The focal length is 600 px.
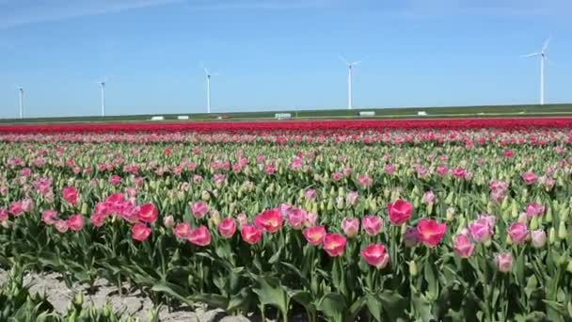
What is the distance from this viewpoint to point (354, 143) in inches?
576

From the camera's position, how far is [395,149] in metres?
12.0

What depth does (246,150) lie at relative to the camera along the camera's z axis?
1238 centimetres

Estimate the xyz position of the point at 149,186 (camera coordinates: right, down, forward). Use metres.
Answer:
(-1.39, 0.26, 6.08)

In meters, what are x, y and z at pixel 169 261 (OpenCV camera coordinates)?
(-0.79, 0.68, 4.07)

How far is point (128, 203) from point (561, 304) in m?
2.72

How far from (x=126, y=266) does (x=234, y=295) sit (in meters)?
0.96

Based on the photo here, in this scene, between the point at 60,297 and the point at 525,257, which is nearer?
the point at 525,257

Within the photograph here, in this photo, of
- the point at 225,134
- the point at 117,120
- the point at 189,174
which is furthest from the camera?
the point at 117,120

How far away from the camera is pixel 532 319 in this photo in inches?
110

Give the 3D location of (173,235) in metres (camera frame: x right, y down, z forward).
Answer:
(-0.77, 0.51, 4.09)

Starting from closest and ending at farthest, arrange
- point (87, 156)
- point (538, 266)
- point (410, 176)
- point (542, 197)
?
point (538, 266) < point (542, 197) < point (410, 176) < point (87, 156)

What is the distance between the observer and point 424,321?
2.99m

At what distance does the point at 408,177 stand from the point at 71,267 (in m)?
4.04

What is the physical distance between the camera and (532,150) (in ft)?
35.6

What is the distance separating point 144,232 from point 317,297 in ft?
4.00

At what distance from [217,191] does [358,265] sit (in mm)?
2544

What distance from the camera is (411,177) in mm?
7172

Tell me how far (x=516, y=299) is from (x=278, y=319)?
139 cm

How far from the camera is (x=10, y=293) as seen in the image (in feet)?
9.49

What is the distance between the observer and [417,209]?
177 inches

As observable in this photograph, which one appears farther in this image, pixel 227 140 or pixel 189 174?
pixel 227 140

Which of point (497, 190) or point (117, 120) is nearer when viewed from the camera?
point (497, 190)
